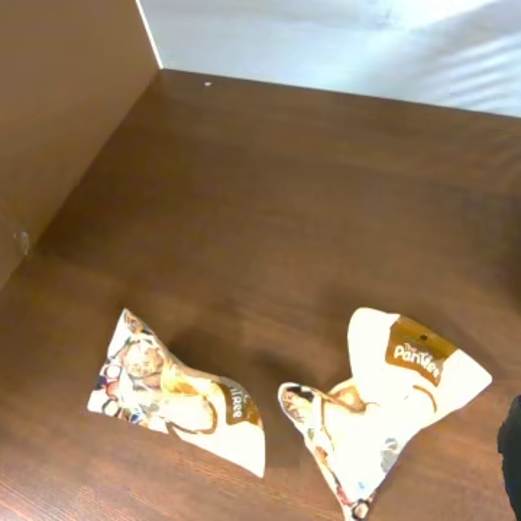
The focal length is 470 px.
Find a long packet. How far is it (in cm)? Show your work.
Location: (175, 400)
Edge pixels: (106, 359), (261, 420)
Span in pixels = sqrt((261 - 106)^2 + (420 - 359)^2) = 167 px
Actual span: about 18.1 cm
Distance = focal length * actual span / span in pixels = 470 * 18.1 / 167 = 50.9 cm
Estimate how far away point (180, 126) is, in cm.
77.8
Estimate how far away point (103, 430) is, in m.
0.53
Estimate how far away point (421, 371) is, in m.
0.47
